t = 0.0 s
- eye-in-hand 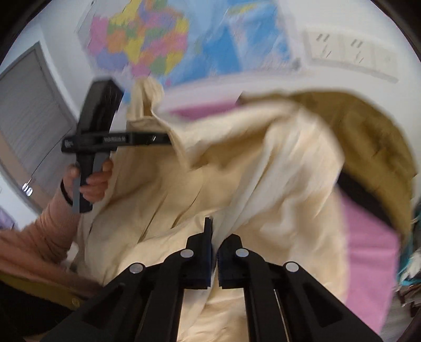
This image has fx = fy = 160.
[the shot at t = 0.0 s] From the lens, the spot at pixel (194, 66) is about 42 cm away.
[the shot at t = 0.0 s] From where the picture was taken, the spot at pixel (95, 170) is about 20 cm away.
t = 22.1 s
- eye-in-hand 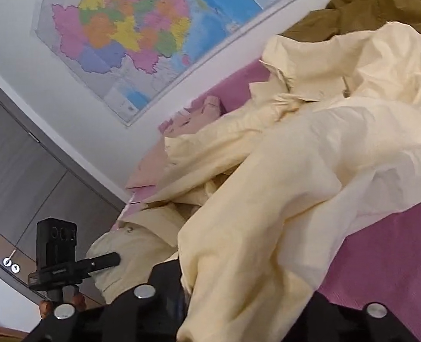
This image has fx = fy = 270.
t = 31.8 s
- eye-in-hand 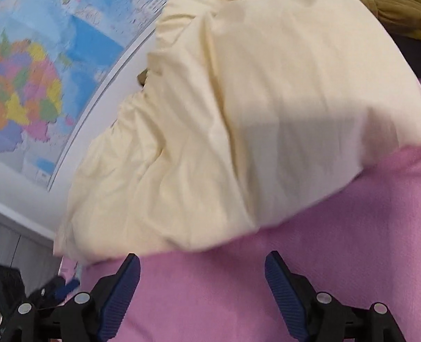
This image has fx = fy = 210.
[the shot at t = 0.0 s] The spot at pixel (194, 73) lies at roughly 44 cm from the camera.
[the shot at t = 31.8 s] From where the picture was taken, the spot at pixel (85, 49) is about 33 cm away.
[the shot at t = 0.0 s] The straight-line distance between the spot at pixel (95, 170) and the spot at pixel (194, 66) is 43 cm.
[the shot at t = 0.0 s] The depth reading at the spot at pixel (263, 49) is 30 cm.
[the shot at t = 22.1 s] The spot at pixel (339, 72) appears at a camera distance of 30 cm.
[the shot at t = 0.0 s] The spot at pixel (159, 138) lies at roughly 22 cm from the camera.
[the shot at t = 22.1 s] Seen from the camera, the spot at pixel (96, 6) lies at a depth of 64 cm.
